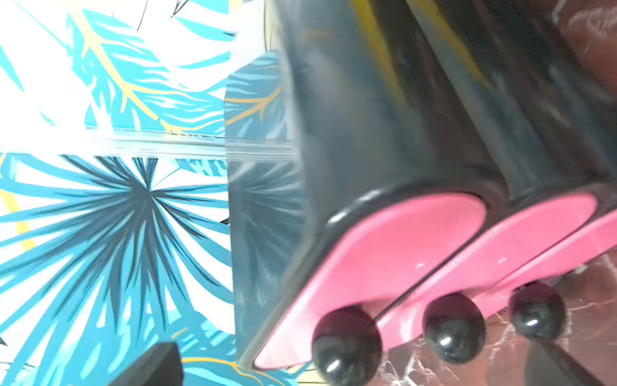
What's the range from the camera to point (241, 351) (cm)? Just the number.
20.7
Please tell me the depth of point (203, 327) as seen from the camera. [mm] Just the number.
611
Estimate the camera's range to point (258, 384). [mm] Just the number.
601
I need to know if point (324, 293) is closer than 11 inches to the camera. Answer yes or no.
Yes.
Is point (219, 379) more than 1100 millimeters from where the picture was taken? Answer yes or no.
No.
